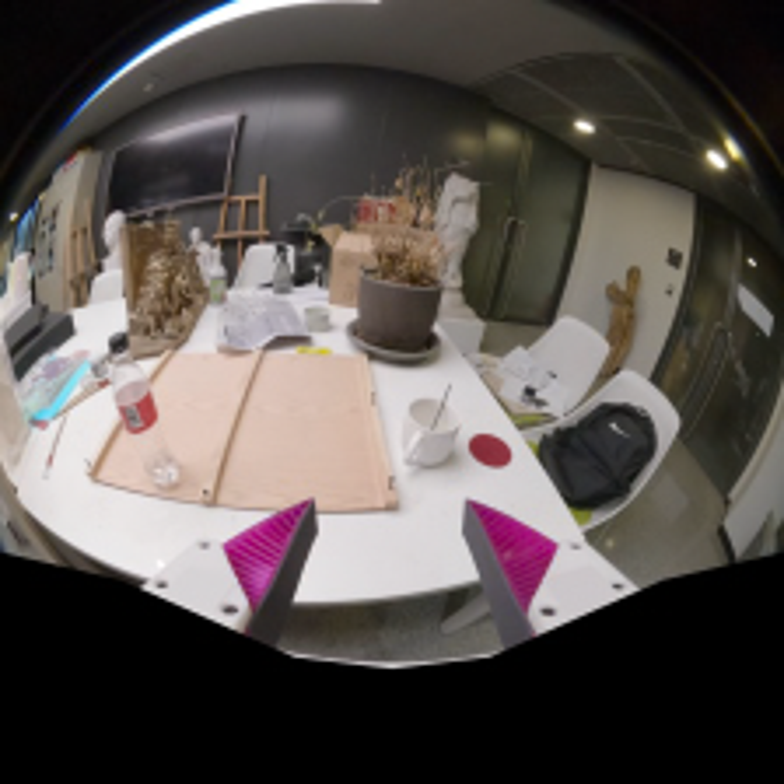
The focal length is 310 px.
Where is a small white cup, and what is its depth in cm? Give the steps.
Position in the image: (425, 446)
Edges: (404, 432), (456, 432)
Size in pixels = 456 - 404 = 52 px
True size ~ 8.2 cm
Depth = focal length * true size / size in pixels = 310 * 8.2 / 52 = 48.9 cm
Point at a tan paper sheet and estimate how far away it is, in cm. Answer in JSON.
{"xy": [250, 432], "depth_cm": 50.3}
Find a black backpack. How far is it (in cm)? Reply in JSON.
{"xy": [593, 463], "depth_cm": 81.3}
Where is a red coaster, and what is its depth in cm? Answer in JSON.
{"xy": [488, 449], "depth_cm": 56.2}
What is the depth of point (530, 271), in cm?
337.3
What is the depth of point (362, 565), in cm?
34.4
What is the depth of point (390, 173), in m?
2.26
